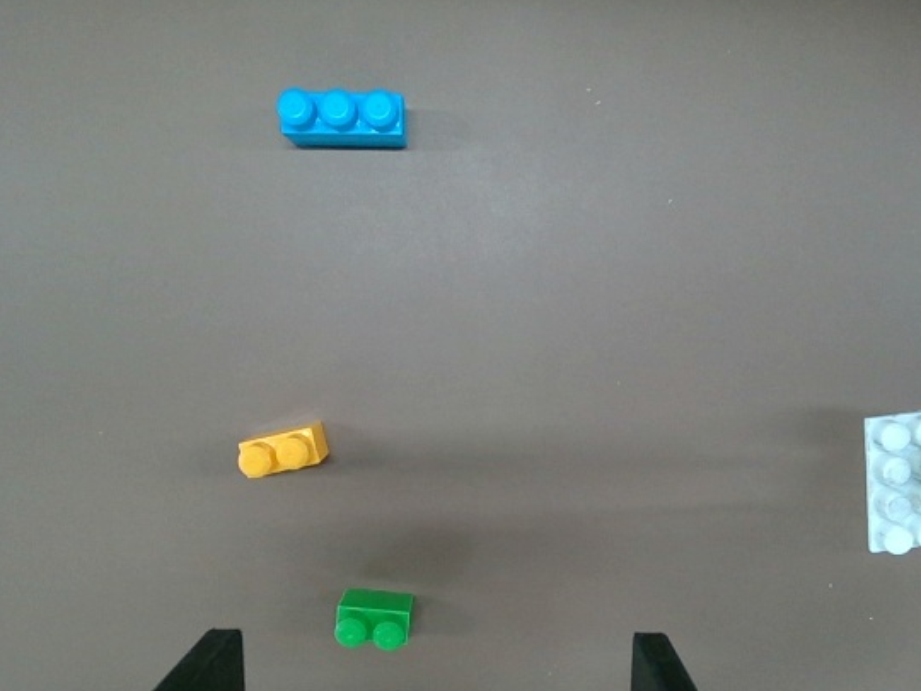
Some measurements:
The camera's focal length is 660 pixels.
Laterally, the yellow block near (266, 454) lies away from the gripper tips by 16.5 centimetres to the left.
Ignoring sideways offset, the green brick near (377, 616) is ahead of the fingertips along the gripper's pointing direction by 38.8 centimetres.
With respect to the fingers, the green brick near (377, 616) is located on the left.
Only counting the approach direction, the yellow block near (266, 454) is forward of the fingertip plane by 36.9 centimetres.
